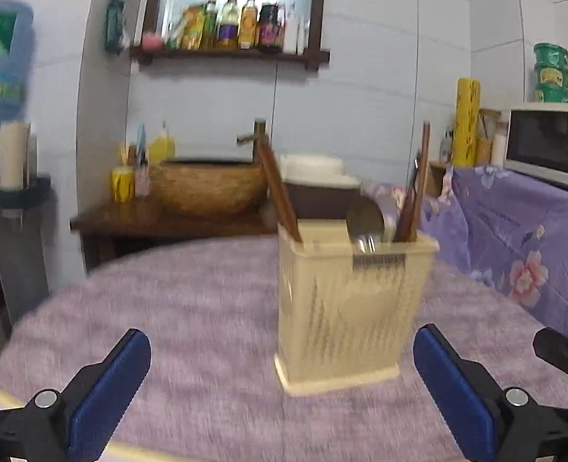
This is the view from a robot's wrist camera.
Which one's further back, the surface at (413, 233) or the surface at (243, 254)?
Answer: the surface at (243, 254)
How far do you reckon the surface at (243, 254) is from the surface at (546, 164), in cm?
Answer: 91.8 cm
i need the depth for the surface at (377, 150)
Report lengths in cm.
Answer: 129.4 cm
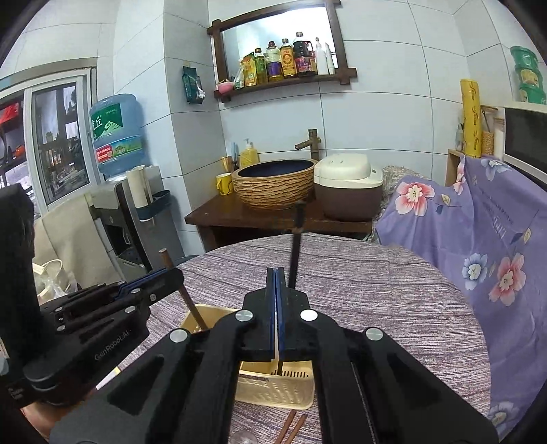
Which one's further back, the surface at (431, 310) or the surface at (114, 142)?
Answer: the surface at (114, 142)
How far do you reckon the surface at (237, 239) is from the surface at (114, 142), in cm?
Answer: 75.9 cm
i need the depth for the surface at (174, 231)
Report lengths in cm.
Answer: 105.9 cm
